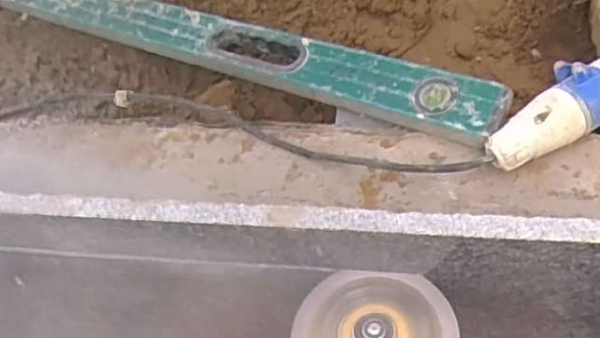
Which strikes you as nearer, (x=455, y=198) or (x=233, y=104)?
(x=455, y=198)

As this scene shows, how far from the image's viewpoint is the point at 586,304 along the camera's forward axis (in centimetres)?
40.2

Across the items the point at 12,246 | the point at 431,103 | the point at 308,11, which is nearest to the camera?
the point at 12,246

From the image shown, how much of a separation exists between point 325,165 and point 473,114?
142 millimetres

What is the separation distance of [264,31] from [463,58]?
0.311 metres

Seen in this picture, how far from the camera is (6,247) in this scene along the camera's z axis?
1.537 ft

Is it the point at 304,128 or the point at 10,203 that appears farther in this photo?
the point at 304,128

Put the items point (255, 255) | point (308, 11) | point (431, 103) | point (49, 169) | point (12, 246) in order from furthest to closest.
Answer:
1. point (308, 11)
2. point (49, 169)
3. point (431, 103)
4. point (12, 246)
5. point (255, 255)

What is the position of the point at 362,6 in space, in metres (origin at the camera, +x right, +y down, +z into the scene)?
(0.084, -0.217, 0.779)

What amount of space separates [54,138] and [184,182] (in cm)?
16.4

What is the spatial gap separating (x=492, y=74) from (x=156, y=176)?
0.470 metres

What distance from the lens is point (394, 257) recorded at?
39.0 cm

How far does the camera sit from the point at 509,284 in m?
0.395

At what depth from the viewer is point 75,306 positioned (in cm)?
57.3

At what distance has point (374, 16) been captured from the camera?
31.47 inches

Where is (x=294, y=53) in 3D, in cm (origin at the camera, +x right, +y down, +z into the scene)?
(-0.5, -12.3, 62.8)

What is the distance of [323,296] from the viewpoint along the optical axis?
1.311ft

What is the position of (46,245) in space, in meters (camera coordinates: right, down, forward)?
(-0.194, 0.059, 0.458)

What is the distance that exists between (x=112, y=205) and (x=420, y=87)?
296 mm

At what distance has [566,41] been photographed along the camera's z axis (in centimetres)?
75.2

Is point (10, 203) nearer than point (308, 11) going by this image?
Yes

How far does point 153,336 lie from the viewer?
0.638m

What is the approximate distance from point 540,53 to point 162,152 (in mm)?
517
